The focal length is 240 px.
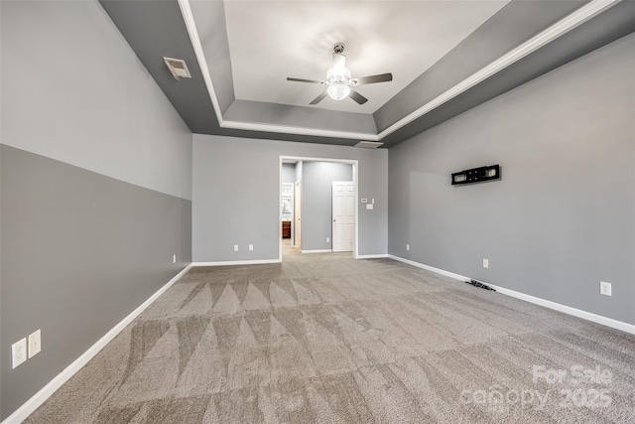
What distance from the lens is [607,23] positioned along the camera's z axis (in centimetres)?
203

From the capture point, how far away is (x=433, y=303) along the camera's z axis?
9.48 feet

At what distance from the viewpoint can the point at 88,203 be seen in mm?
1793

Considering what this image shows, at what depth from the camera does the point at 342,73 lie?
2832mm

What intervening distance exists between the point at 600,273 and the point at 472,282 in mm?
1389

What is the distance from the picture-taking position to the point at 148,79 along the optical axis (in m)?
2.72

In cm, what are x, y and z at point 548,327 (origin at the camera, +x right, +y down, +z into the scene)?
(217, 108, 229)

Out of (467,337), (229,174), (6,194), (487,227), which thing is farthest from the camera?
(229,174)

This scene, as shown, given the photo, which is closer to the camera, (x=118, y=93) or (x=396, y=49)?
(x=118, y=93)

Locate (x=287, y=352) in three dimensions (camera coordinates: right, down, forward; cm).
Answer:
(-23, 107, 187)

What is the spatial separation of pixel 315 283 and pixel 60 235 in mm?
2820

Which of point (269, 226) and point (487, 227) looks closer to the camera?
point (487, 227)

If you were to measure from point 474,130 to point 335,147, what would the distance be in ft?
9.11

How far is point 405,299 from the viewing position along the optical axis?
119 inches

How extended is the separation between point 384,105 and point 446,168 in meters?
1.59

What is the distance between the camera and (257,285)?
3582 millimetres

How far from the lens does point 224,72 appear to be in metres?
3.26

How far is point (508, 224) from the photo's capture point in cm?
320

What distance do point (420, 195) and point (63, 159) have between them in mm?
4928

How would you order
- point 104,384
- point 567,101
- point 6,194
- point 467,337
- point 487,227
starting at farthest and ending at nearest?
point 487,227 > point 567,101 > point 467,337 > point 104,384 > point 6,194

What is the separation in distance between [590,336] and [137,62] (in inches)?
195

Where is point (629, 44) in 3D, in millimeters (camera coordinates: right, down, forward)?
(2759, -1482, 2156)

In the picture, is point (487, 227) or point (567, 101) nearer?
point (567, 101)
